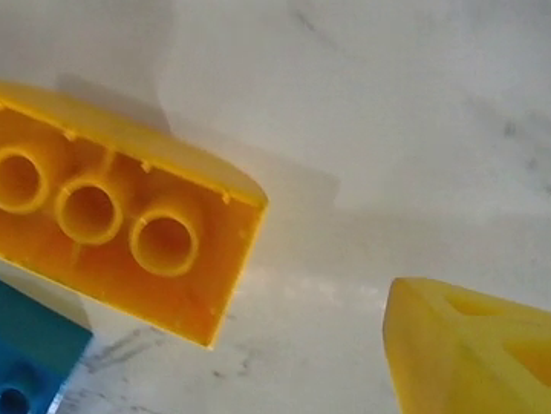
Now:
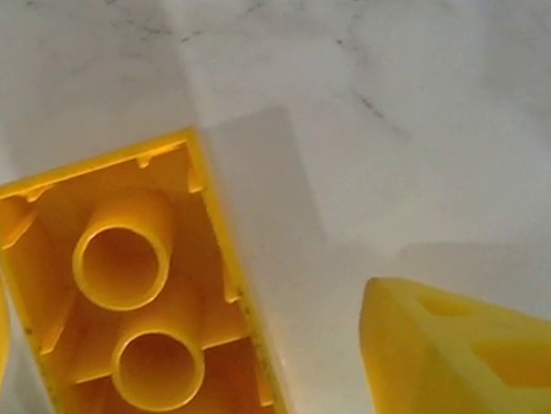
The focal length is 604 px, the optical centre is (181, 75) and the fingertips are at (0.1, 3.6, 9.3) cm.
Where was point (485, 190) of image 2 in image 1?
[400, 88]
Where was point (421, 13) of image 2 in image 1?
out of view
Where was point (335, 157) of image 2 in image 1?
[279, 62]
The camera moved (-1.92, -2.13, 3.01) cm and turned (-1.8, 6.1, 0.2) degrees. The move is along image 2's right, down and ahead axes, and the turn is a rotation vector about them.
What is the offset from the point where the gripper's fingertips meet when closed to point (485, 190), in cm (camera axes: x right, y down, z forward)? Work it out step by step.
In image 1: (400, 88)
Lens distortion: small
With the camera's turn undone = (400, 88) rotated by (1.8, -6.1, -0.2) degrees = (330, 68)
Parallax in x = 330 - 485 = -155 px
Pixels from centre = 330 - 181 = 149 px
Depth = (focal length * move right - pixels from centre * move ahead) / parallax = (604 * (-1.92) - 149 * 3.01) / (-155) = (-1159.68 - 448.49) / (-155) = -1608.17 / (-155) = 10.4 cm
Right of the camera = (x - centre x) * depth / focal length = (485 - 181) * 10.4 / 604 = 5.2 cm
Down from the camera = (y - centre y) * depth / focal length = (190 - 75) * 10.4 / 604 = 2.0 cm
From the fingertips = (right, down, depth) - fingertips = (5.2, 2.0, 10.4) - (0.1, 3.6, 9.3) = (5.1, -1.6, 1.1) cm
Between the fingers? no
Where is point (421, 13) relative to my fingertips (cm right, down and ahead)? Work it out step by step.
In image 1: out of view, so can't triangulate
Estimated depth: about 9.8 cm
Right of the camera = (x - centre x) * depth / focal length = (421 - 181) * 9.8 / 604 = 3.9 cm
Down from the camera = (y - centre y) * depth / focal length = (13 - 75) * 9.8 / 604 = -1.0 cm
From the fingertips = (right, down, depth) - fingertips = (3.9, -1.0, 9.8) - (0.1, 3.6, 9.3) = (3.8, -4.6, 0.5) cm
Between the fingers? no
